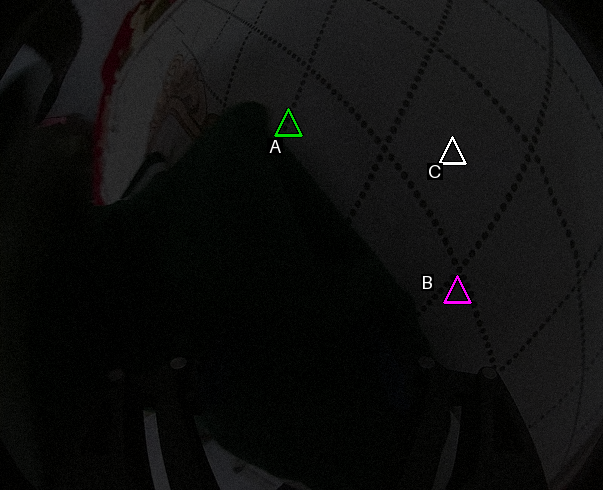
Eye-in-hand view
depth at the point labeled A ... 12.9 centimetres
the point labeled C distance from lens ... 8.4 centimetres
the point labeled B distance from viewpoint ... 9.7 centimetres
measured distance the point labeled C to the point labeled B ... 6.7 centimetres
